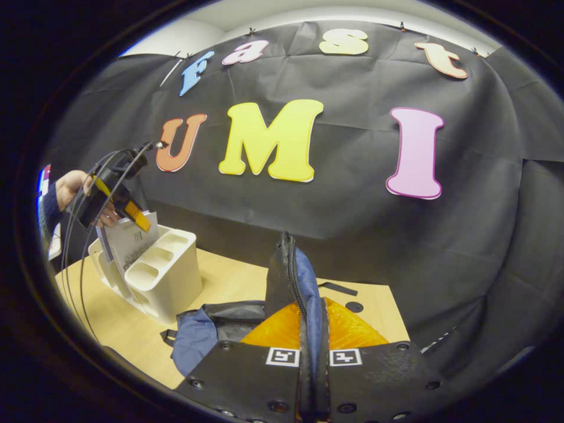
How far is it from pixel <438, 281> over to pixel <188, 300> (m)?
0.764 meters
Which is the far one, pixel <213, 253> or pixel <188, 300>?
pixel <213, 253>
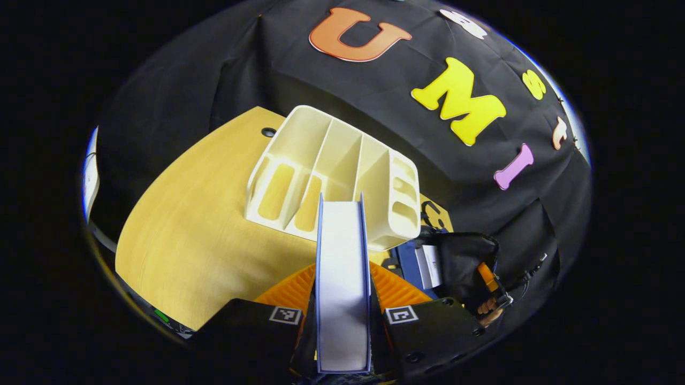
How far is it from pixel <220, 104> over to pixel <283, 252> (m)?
0.721 meters
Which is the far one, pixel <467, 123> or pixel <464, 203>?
pixel <464, 203>
